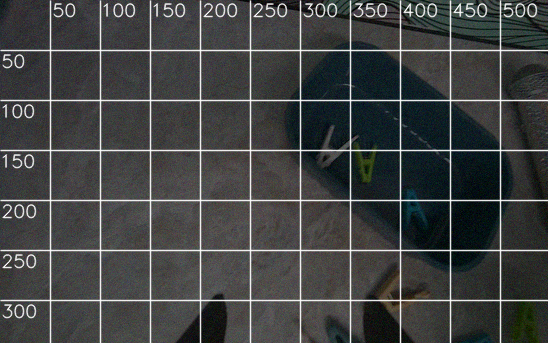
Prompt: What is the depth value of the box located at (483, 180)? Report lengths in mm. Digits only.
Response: 278

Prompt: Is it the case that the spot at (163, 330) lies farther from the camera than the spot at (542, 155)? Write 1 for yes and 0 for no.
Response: 0

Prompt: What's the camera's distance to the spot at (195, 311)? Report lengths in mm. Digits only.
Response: 266

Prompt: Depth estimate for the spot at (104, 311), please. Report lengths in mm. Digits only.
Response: 263

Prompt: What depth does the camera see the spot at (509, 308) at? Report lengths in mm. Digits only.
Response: 280

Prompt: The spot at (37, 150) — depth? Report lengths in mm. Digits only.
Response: 297

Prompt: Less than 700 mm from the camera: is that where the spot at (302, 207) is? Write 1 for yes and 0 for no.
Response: 1

